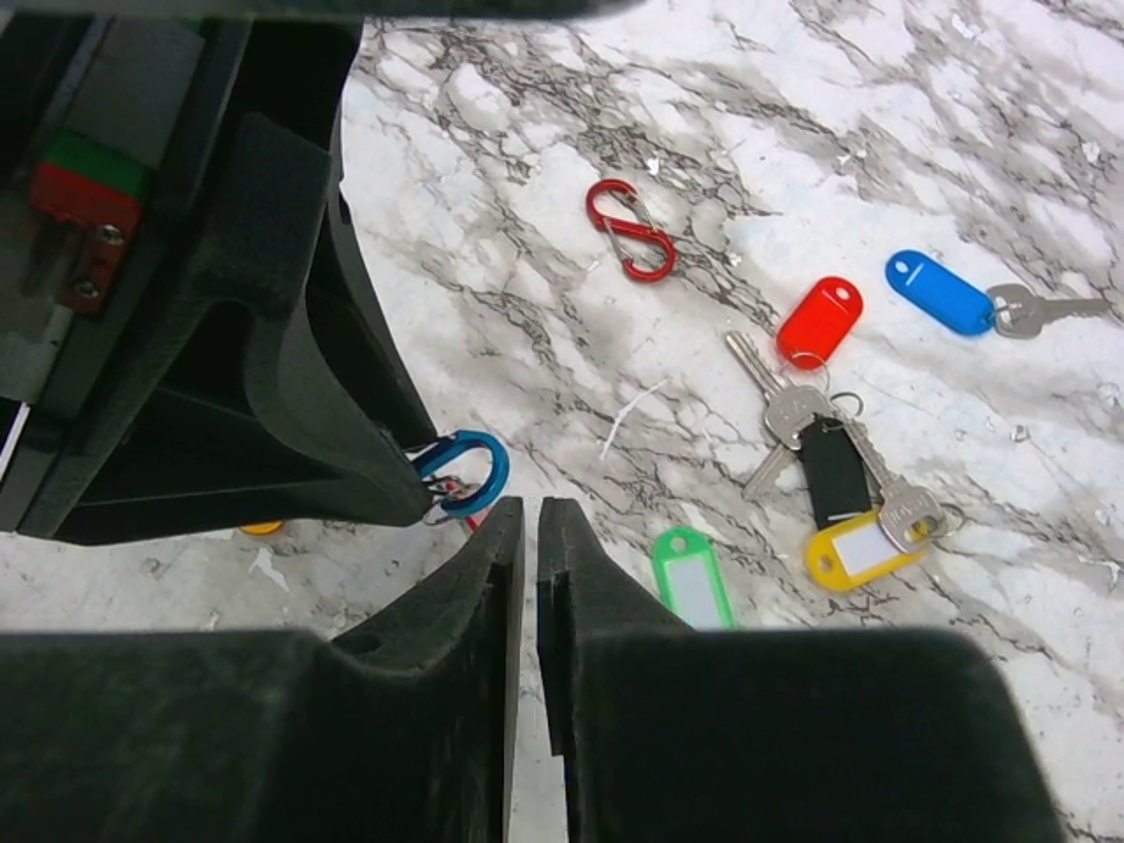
[request] If this photo were printed on thin paper and viewed through the back against a light, would the red-tagged key at pixel (x=821, y=320) appear to the right or left of the red clip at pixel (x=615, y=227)?
[reply] left
[request] If the camera photo were rotated 180 degrees, which side of the red-tagged key at pixel (x=821, y=320) would the red clip appear on: right or left?
[reply] right
[request] Moving your eyes upward from the bottom of the picture, which do you hit first: the red-tagged key at pixel (x=821, y=320) or the green-tagged key at pixel (x=689, y=578)?
[reply] the green-tagged key
